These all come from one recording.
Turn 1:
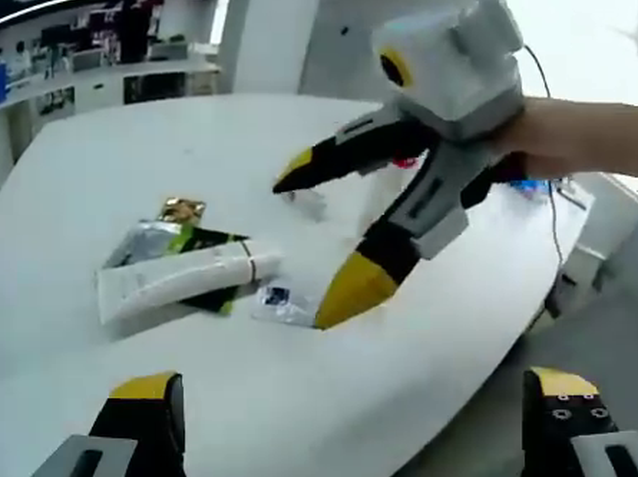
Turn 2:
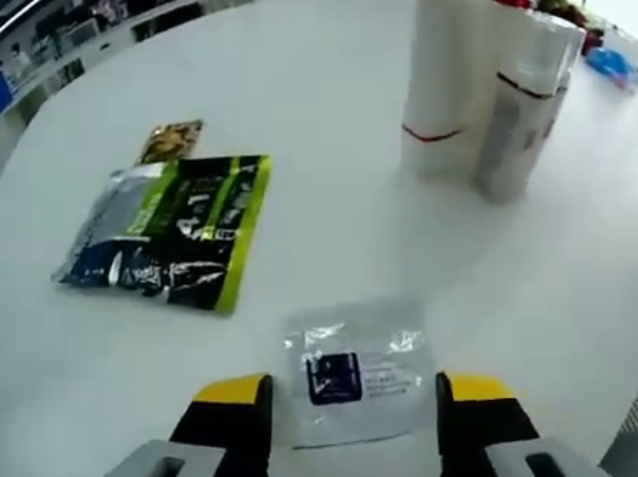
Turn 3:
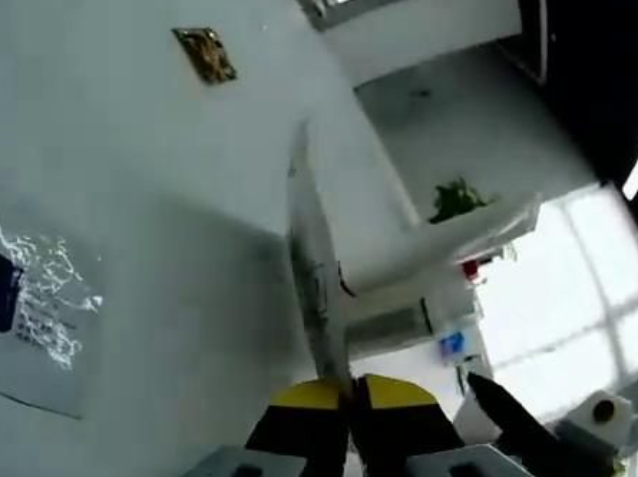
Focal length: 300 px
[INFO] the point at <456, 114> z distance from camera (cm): 270.7
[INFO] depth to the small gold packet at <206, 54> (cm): 20.4
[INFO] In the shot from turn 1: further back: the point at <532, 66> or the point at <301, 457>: point at <532, 66>
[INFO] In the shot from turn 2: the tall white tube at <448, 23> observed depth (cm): 10.5
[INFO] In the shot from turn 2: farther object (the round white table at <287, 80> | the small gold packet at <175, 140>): round white table
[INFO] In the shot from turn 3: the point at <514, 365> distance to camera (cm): 178.9
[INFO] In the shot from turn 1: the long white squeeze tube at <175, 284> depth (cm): 24.7
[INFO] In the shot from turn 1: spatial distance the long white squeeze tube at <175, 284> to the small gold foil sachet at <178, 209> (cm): 16.4
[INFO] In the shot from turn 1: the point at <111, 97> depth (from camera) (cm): 161.3
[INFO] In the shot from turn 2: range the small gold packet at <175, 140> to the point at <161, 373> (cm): 19.9
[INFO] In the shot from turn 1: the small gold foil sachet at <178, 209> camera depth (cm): 37.8
